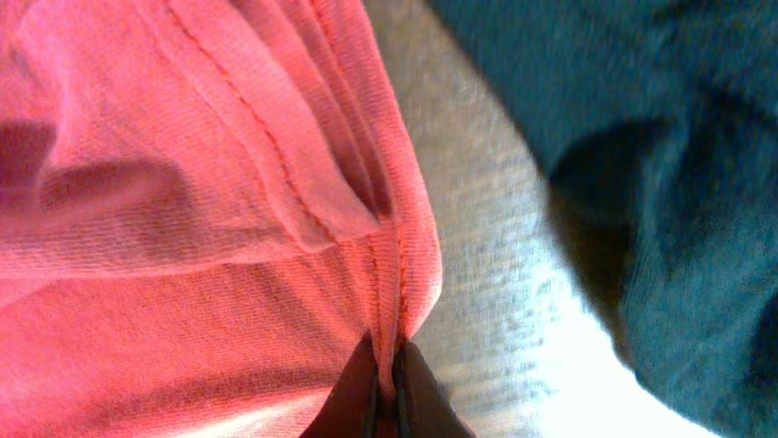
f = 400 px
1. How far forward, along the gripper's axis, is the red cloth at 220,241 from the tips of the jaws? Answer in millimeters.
Around 6 mm forward.
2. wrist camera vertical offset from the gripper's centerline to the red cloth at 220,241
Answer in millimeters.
Estimate: 30 mm up.
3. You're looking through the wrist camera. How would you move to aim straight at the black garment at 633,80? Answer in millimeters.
47 mm to the right and 64 mm up to line up with the black garment at 633,80.
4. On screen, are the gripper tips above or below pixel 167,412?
The gripper tips appear above pixel 167,412 in the 2D image.
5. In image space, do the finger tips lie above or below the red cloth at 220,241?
The finger tips appear below the red cloth at 220,241 in the picture.
